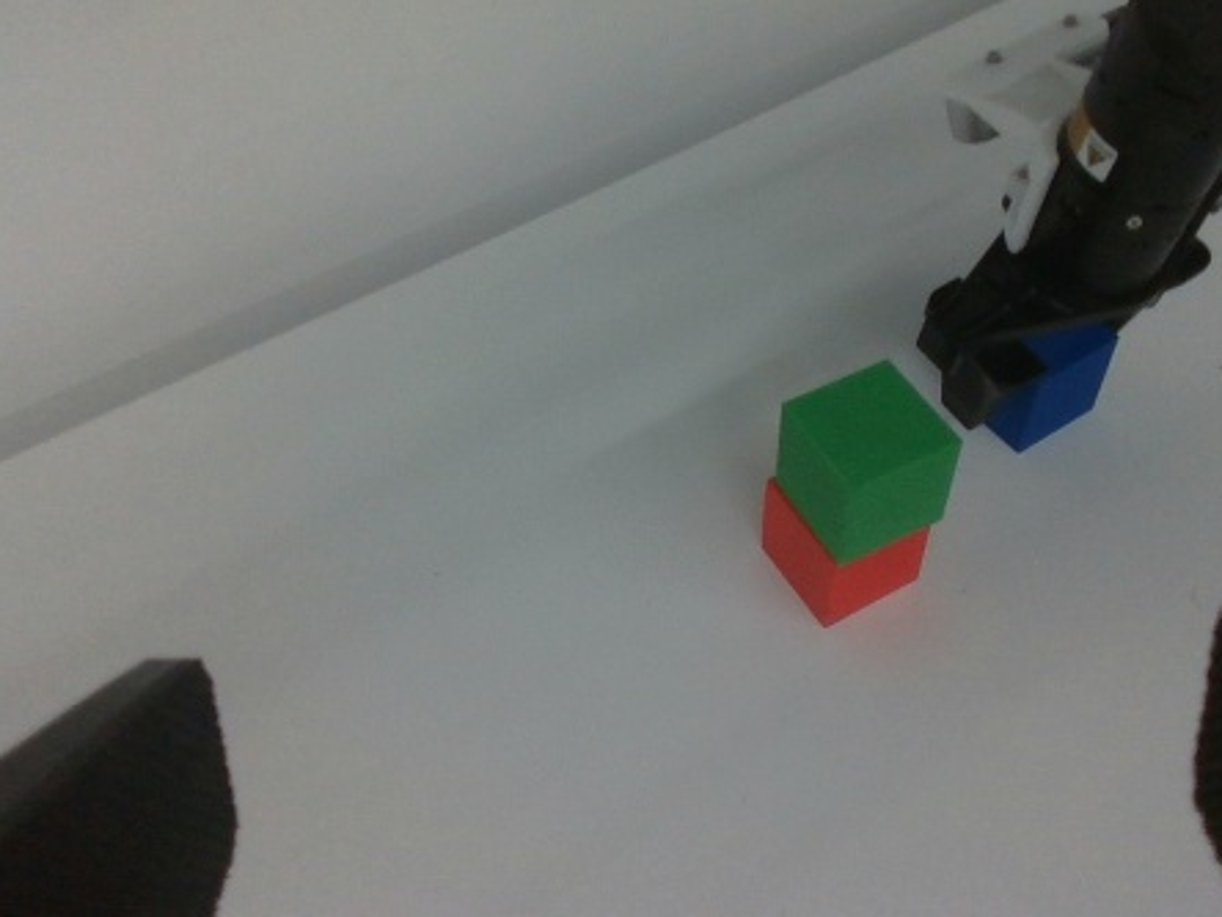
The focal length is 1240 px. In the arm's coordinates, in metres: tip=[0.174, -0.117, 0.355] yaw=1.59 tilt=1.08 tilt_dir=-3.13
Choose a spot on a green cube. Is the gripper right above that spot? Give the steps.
Green cube: pixel (868, 444)
Going straight down, the gripper lands: below the picture
Gap right in the picture ≈ 0.074 m
Gap up in the picture ≈ 0.234 m
Picture right, in the arm's axes = (cos(yaw), sin(yaw)) = (cos(1.59), sin(1.59)) = (-0.019, 1.000)
Picture up, in the arm's axes = (-sin(yaw), cos(yaw)) = (-1.000, -0.019)
Move = gap right · picture right + gap up · picture up = 0.074 · (-0.019, 1.000) + 0.234 · (-1.000, -0.019) = (-0.235, 0.070) m
New position = tip + move = (0.174, -0.117) + (-0.235, 0.070) = (-0.061, -0.047) m
Distance to move = √((-0.235)² + 0.070²) = 0.245 m
Lined up (within 0.02 m)? 0.245 ≥ 0.02, so no
